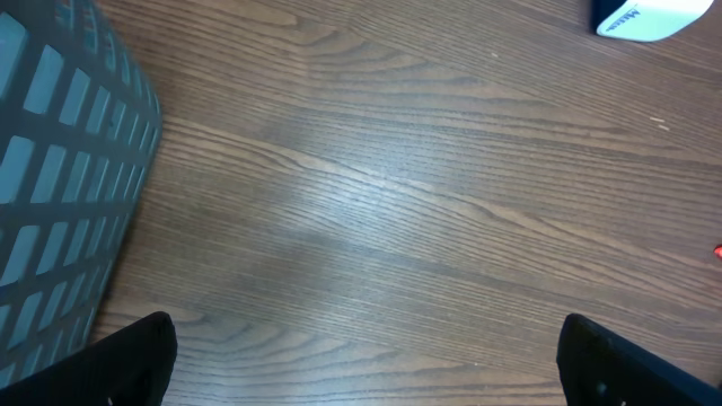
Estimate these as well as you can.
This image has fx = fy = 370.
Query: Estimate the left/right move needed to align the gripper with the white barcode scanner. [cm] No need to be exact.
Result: Just about 28 cm right.
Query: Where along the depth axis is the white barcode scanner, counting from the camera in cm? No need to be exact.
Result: It's about 37 cm away.
